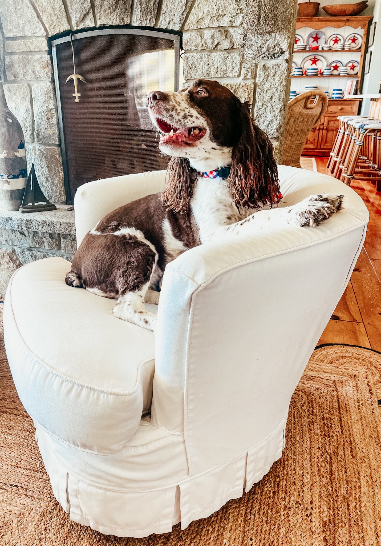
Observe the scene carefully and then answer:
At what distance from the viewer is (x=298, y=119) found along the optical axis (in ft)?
9.50

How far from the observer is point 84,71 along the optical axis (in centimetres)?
254

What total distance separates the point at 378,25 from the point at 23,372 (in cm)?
829

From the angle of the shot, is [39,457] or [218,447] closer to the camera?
[218,447]

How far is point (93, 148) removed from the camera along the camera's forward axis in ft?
9.03

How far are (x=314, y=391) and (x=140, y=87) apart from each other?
2030 millimetres

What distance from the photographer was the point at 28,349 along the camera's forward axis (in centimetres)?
105

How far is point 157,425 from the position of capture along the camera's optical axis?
1.01 metres

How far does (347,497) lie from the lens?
1215mm

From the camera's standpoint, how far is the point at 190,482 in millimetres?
1055

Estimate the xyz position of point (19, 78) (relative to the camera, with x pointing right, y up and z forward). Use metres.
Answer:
(-1.08, 1.22, 2.61)

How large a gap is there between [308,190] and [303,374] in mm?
825

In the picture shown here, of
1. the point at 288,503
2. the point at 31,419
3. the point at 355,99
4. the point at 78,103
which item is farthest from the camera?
the point at 355,99

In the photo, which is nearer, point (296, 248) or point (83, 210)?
point (296, 248)

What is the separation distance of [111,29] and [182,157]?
1.49 m

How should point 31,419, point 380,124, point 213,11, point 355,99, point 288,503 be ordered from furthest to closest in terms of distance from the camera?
1. point 355,99
2. point 380,124
3. point 213,11
4. point 31,419
5. point 288,503

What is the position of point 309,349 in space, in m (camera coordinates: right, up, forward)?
(0.34, -0.22, 1.17)

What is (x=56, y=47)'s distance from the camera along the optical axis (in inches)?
98.3

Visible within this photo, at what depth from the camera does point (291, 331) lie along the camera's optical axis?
1015 millimetres

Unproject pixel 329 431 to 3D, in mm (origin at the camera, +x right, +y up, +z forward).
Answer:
(500, -566, 1484)

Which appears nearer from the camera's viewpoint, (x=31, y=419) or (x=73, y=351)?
(x=73, y=351)

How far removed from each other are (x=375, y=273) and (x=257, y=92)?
150 centimetres

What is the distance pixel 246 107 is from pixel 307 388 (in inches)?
44.1
